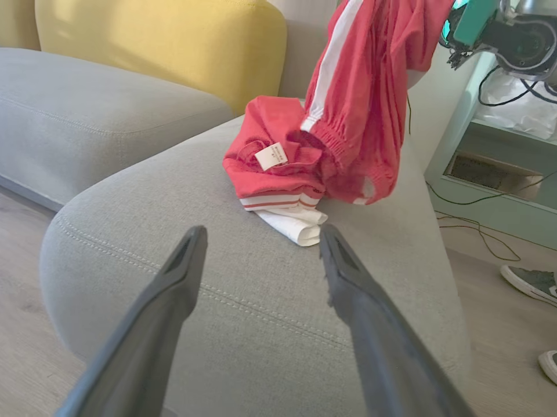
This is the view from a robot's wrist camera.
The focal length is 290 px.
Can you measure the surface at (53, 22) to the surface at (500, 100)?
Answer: ~1873 mm
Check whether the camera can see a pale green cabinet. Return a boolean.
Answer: true
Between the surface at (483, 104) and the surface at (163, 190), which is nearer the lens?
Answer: the surface at (163, 190)
